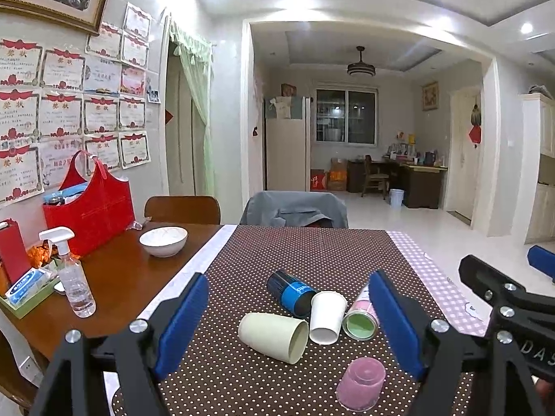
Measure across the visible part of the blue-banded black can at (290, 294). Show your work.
Real size ≈ 6.8 cm
Edge pixels: (282, 308), (299, 280)
Size in the image = √((299 − 282)² + (308 − 280)²) = 33 px
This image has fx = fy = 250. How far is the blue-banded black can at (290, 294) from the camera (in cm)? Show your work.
Distance from the camera = focal length × real size ÷ size in the image = 250 × 6.8 ÷ 33 = 51.5 cm
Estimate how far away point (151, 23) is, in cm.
112.2
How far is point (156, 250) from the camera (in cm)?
69.6
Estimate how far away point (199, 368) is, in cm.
33.9
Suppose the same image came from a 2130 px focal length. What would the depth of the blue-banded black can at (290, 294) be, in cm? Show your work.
Distance from the camera = focal length × real size ÷ size in the image = 2130 × 6.8 ÷ 33 = 438.9 cm
